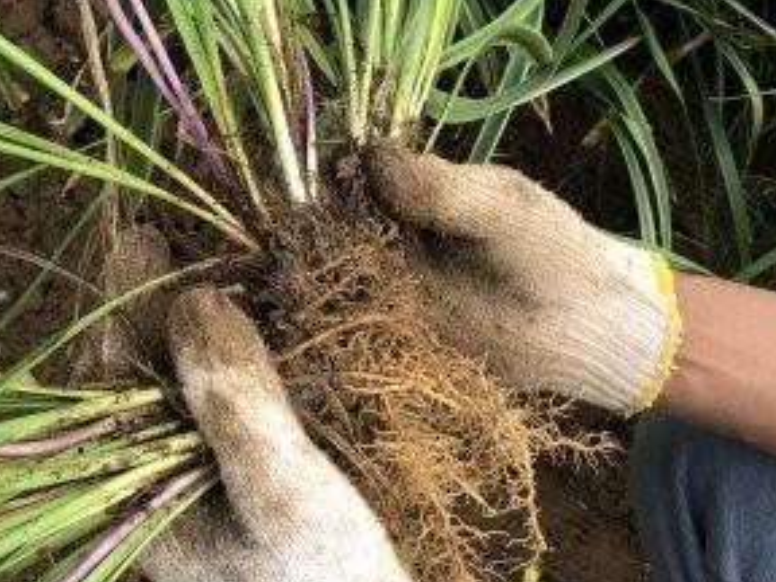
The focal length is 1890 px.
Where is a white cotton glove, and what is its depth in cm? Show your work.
Position in the image: (532, 281)
Opposite edges: (365, 157), (664, 378)
Size in the image = √((664 − 365)² + (378 − 157)²) = 372 px
True size ≈ 15.7 cm
Depth = focal length × true size ÷ size in the image = 1890 × 15.7 ÷ 372 = 79.8 cm
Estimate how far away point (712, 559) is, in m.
0.871
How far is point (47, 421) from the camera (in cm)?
72.9
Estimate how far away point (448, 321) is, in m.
0.824
